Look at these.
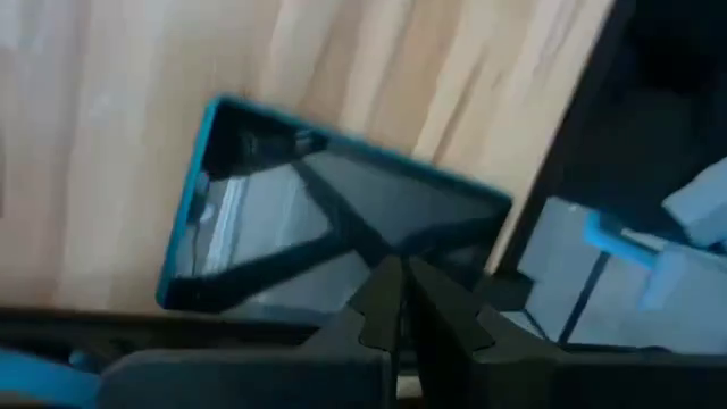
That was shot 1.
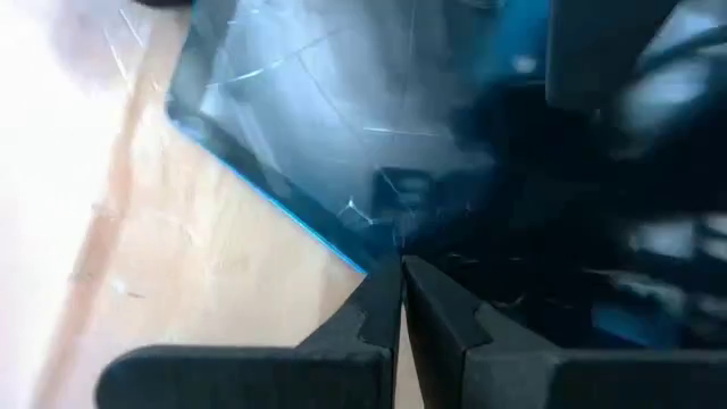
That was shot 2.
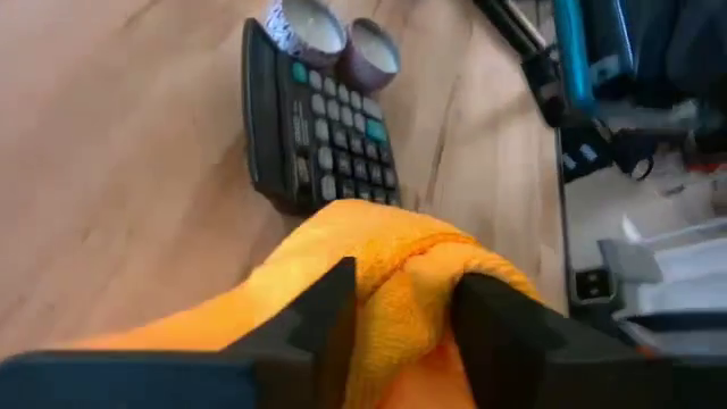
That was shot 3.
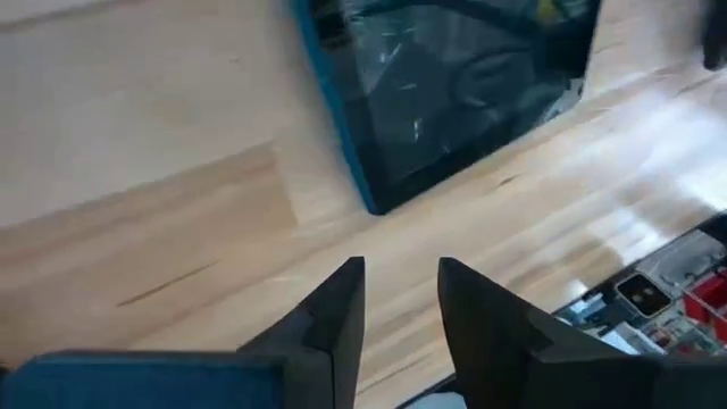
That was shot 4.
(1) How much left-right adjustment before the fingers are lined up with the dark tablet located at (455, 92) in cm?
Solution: 2.5 cm to the right.
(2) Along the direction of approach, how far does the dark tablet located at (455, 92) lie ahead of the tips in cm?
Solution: Roughly 5.4 cm.
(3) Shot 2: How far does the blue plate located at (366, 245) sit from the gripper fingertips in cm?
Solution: Roughly 2.4 cm.
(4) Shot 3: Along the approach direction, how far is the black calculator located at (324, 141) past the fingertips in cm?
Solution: Roughly 16.9 cm.
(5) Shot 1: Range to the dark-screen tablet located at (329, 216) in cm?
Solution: Roughly 21.2 cm.
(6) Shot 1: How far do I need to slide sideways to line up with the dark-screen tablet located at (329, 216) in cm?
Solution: 3.1 cm to the left.
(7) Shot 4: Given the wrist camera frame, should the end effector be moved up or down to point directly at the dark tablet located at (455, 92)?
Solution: Up.
